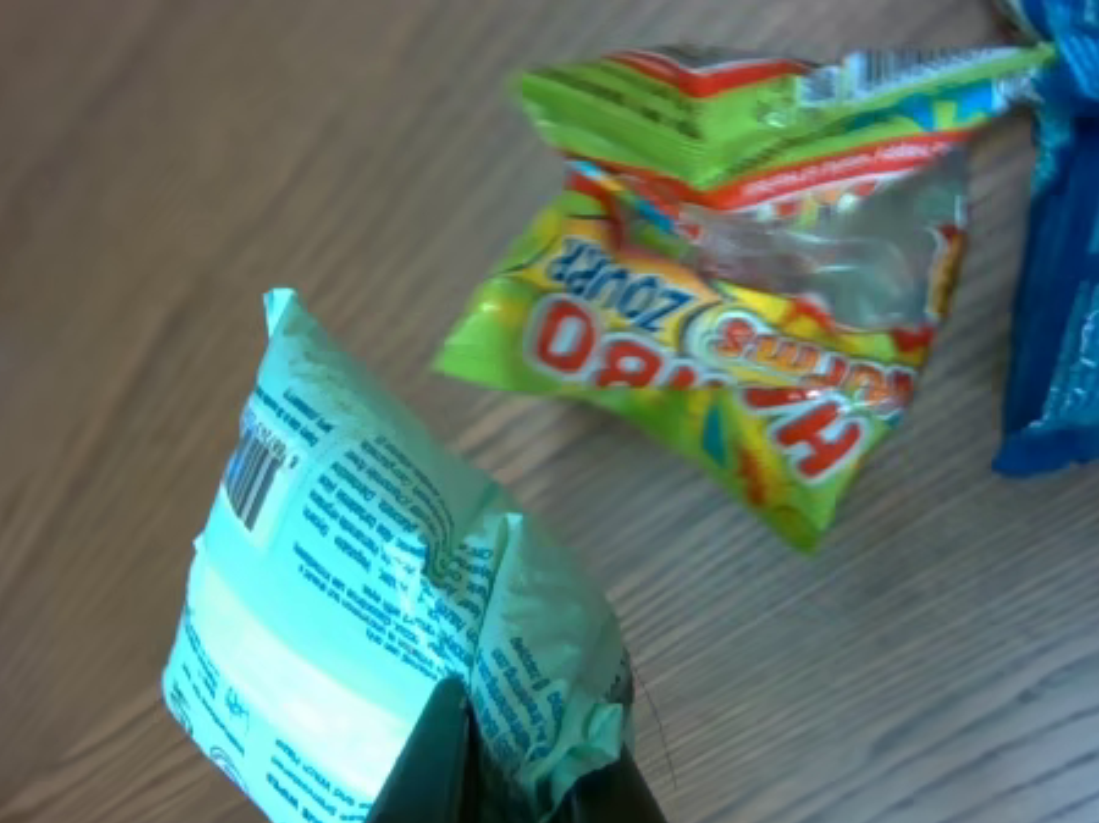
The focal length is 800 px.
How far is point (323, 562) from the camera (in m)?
0.105
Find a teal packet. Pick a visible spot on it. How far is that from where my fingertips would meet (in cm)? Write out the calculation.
Where the fingertips would meet: pixel (513, 726), depth ~ 9.5 cm
Teal packet: pixel (379, 584), depth ~ 10.0 cm
Forward = object depth - fingertip depth = 10.0 - 9.5 = 0.5 cm
Right of the fingertips ~ -1.7 cm
Down from the fingertips ~ -1.6 cm
Straight-line distance = sqrt(forward**2 + right**2 + down**2) = sqrt(0.5**2 + (-1.7)**2 + (-1.6)**2) = 2.4 cm
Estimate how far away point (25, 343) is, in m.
0.380
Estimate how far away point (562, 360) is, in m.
0.224
